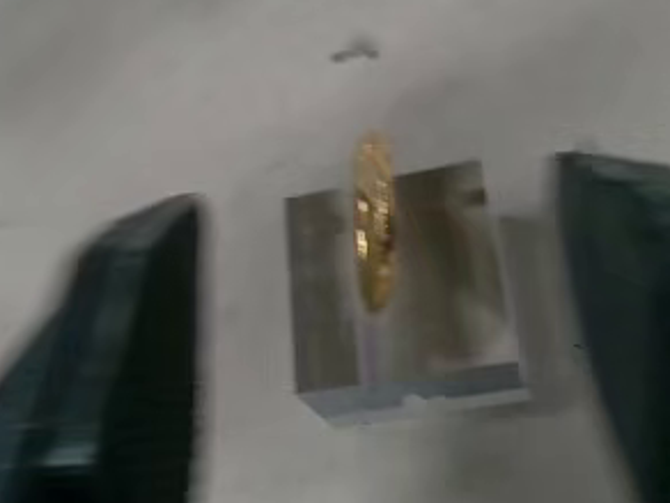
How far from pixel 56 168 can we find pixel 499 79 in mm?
82

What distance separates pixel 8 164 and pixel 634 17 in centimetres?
11.7

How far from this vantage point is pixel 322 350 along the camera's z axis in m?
0.122

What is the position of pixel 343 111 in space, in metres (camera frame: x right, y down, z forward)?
(0.001, -0.025, 0.158)

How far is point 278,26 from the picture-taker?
169 millimetres

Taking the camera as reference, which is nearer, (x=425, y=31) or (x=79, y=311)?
(x=79, y=311)

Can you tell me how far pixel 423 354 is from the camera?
4.67 inches

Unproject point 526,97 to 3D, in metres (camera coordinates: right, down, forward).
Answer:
(0.032, -0.026, 0.150)

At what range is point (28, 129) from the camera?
0.172 meters

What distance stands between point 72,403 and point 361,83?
0.104 m

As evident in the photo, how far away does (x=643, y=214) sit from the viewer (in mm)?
81

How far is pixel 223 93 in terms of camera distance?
0.543 ft

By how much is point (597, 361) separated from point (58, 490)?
0.057 meters

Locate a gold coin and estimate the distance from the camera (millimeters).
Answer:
[372,212], 123 millimeters

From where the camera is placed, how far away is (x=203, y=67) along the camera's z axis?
0.554ft

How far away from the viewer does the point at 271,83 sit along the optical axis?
164 mm

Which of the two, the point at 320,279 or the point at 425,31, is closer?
the point at 320,279

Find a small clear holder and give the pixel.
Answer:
[407,306]

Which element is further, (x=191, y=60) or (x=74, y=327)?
(x=191, y=60)
